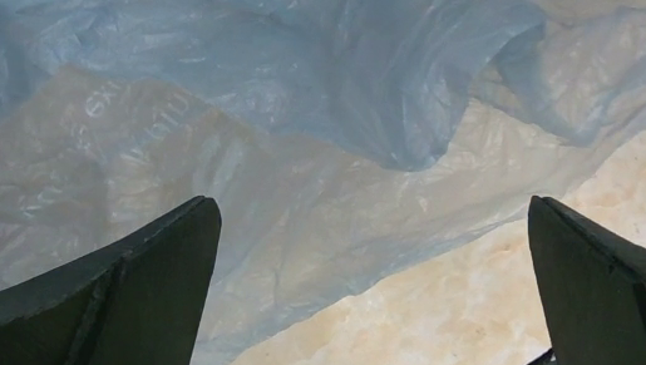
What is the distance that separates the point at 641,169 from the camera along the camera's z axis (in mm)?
280

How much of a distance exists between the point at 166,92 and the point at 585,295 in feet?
0.661

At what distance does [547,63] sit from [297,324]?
0.183m

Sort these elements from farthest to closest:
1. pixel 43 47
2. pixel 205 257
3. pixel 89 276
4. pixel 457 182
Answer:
1. pixel 457 182
2. pixel 43 47
3. pixel 205 257
4. pixel 89 276

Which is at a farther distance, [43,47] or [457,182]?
[457,182]

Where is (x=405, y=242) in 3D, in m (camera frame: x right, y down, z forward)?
(0.042, 0.030, 0.275)

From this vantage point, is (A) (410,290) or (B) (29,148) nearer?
(B) (29,148)

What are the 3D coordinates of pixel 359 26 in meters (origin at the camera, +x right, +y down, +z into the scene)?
(0.018, -0.075, 0.255)

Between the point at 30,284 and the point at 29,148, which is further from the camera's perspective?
the point at 29,148

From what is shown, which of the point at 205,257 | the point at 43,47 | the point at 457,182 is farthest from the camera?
the point at 457,182

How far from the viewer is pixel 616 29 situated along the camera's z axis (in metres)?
0.266

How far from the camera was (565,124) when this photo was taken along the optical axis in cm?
27.2

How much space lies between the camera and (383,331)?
11.09 inches

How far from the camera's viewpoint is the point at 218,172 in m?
0.261

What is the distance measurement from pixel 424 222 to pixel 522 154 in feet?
0.204

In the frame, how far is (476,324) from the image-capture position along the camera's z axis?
286 millimetres

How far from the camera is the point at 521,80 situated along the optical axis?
26.5cm

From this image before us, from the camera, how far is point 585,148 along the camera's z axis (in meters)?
0.275

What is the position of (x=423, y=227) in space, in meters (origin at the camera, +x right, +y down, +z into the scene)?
(0.051, 0.023, 0.274)

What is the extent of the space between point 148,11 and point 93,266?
17.2cm

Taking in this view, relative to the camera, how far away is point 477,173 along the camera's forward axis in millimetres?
272

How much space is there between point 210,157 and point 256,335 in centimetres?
9.1

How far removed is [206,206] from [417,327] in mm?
173
